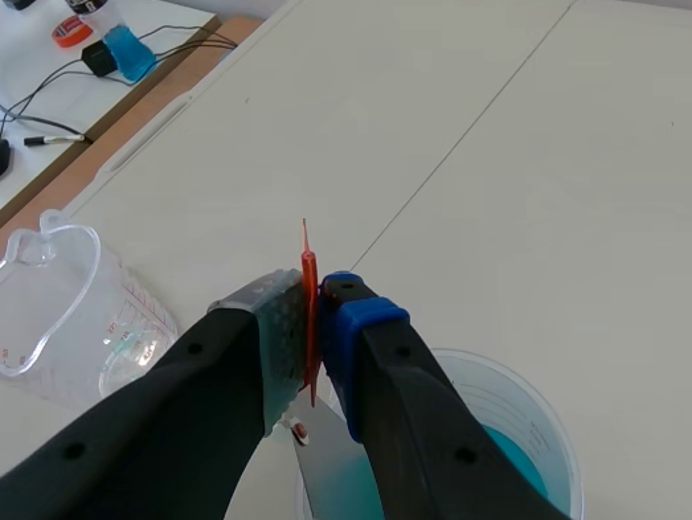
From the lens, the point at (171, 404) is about 0.075 meters away.
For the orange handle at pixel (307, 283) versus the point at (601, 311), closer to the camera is the orange handle at pixel (307, 283).
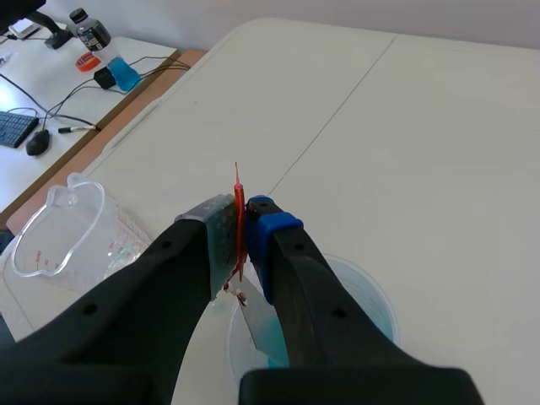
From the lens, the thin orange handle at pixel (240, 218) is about 0.125 meters away.
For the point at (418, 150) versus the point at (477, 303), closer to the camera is the point at (477, 303).
